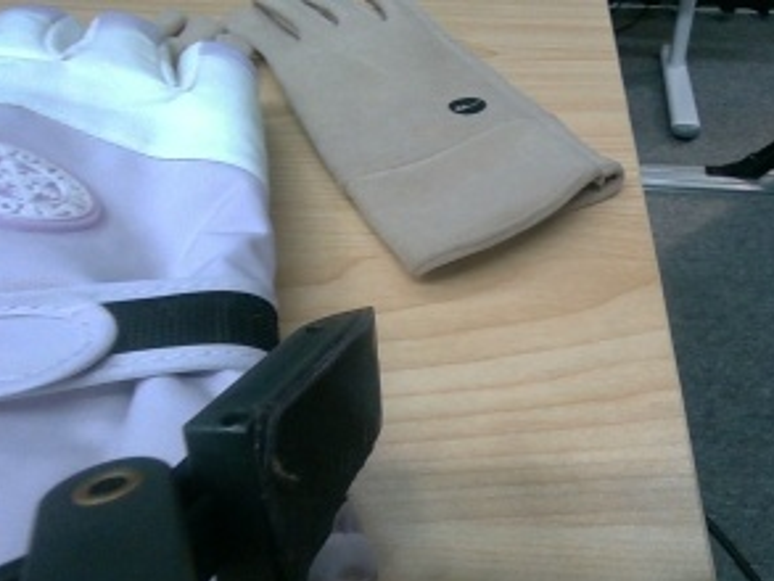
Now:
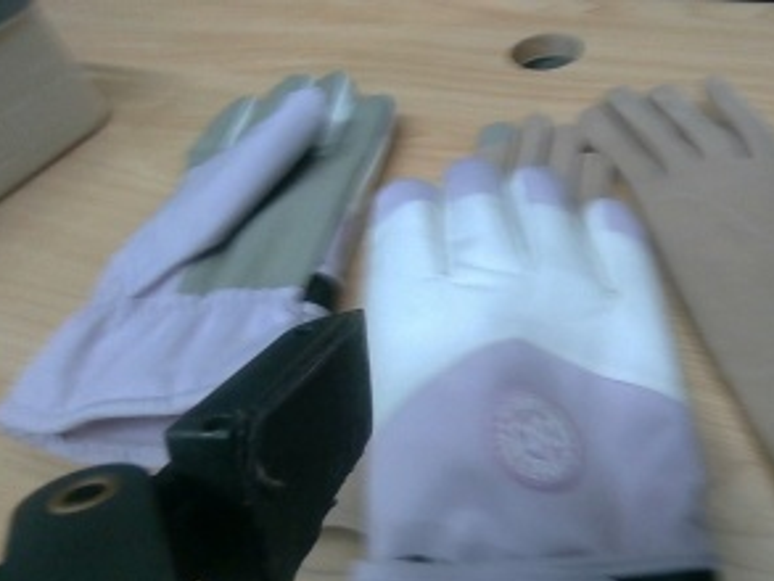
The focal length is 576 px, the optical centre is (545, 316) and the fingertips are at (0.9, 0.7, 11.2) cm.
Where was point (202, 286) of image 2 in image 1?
out of view
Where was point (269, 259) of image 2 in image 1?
out of view
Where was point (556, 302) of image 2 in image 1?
[94, 88]
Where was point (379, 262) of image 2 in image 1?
out of view
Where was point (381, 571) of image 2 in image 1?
out of view
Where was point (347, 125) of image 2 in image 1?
out of view
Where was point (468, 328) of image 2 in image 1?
out of view
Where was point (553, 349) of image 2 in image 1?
[76, 124]
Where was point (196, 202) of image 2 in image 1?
out of view
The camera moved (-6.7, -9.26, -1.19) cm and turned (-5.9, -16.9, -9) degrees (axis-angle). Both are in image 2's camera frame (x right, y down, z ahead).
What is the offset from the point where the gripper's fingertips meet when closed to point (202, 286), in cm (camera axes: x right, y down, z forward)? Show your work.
Same point in image 1: out of view, so can't triangulate
Depth by eye ≈ 23.8 cm
Right of the camera = (x - centre x) * depth / focal length = (202 - 545) * 23.8 / 576 = -14.2 cm
Down from the camera = (y - centre y) * depth / focal length = (286 - 316) * 23.8 / 576 = -1.2 cm
Offset = (right, down, depth) - fingertips = (-14.2, -1.2, 23.8) - (0.9, 0.7, 11.2) = (-15.1, -1.9, 12.6) cm
Would the fingertips close on that exact spot? no
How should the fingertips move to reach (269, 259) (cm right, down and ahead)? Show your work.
Same point in image 1: out of view, so can't triangulate
Depth by eye ≈ 24.7 cm
Right of the camera = (x - centre x) * depth / focal length = (269 - 545) * 24.7 / 576 = -11.8 cm
Down from the camera = (y - centre y) * depth / focal length = (259 - 316) * 24.7 / 576 = -2.4 cm
Offset = (right, down, depth) - fingertips = (-11.8, -2.4, 24.7) - (0.9, 0.7, 11.2) = (-12.7, -3.1, 13.5) cm
Would the fingertips close on that exact spot? no
